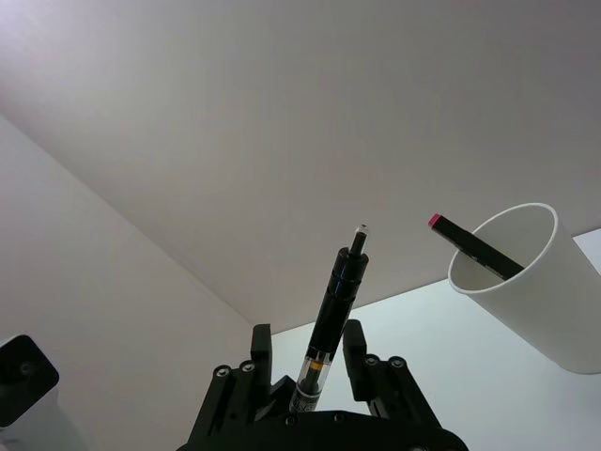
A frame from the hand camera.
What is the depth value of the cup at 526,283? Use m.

0.239 metres

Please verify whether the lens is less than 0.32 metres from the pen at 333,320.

yes

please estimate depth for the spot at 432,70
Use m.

0.345 metres

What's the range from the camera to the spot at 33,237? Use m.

0.706 metres

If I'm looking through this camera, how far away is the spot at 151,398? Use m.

0.730 metres

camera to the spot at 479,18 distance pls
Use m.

0.300 metres

